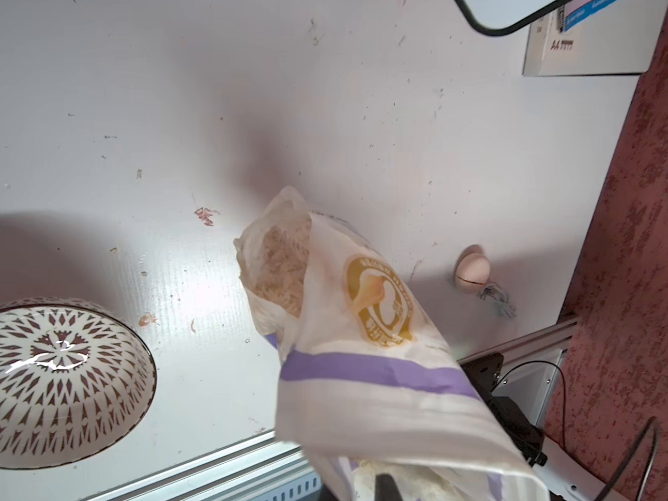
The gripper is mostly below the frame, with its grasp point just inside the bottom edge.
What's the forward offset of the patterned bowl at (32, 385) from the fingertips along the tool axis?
12.9 cm
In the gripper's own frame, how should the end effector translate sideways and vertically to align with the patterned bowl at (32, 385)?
23.0 cm to the left, then 7.6 cm down
